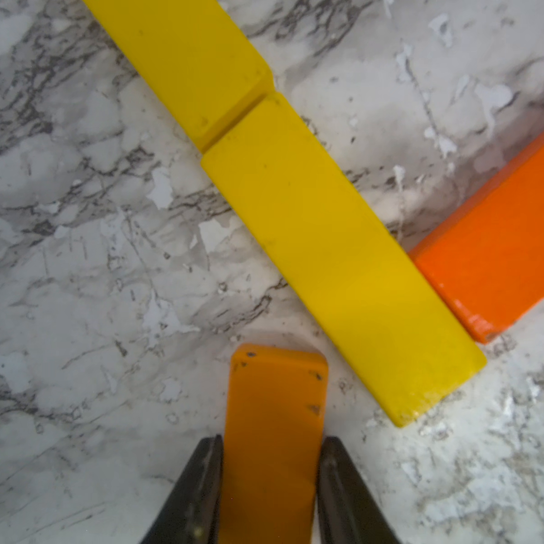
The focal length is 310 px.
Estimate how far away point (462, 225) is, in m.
0.083
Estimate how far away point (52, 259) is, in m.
0.109
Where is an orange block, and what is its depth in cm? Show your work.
Position in the image: (275, 403)
Opposite edges: (223, 442), (319, 452)
Size in the image = sqrt((319 - 223)**2 + (452 - 442)**2) = 97 px
Real size ~ 2.6 cm
Distance = focal length * real size / size in the image = 310 * 2.6 / 97 = 8.3 cm
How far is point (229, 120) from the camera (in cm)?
9.0
